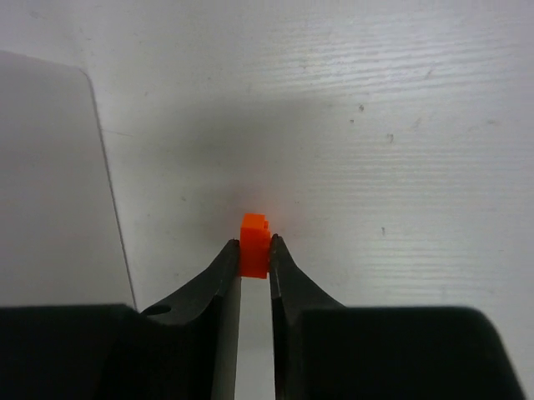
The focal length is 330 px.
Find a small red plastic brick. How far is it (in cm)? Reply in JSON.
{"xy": [254, 242], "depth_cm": 14.3}
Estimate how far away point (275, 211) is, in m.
0.159
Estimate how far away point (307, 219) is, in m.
0.159
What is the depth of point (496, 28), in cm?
12.7
